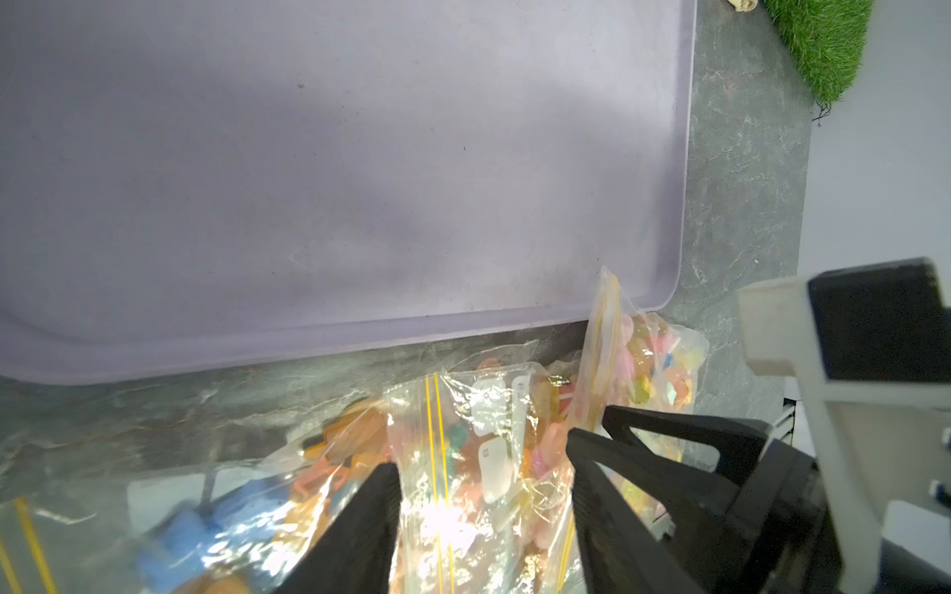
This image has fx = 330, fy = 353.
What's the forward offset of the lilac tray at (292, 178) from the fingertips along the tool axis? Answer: Roughly 7.5 cm ahead of the tips.
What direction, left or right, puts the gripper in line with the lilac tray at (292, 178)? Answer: From what I can see, left.
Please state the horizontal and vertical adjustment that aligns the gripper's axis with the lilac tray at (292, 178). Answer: Move the gripper 7.4 cm to the left and 6.6 cm up.
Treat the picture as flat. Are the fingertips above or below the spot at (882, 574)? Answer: In the picture, the fingertips are above the spot at (882, 574).
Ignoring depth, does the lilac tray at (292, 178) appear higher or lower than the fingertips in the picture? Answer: The lilac tray at (292, 178) is higher in the picture.
